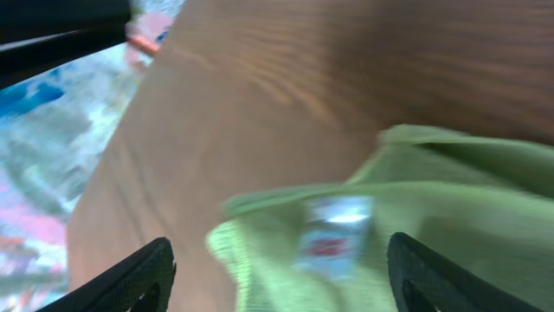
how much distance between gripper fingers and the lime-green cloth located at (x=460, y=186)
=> About 9.8 cm
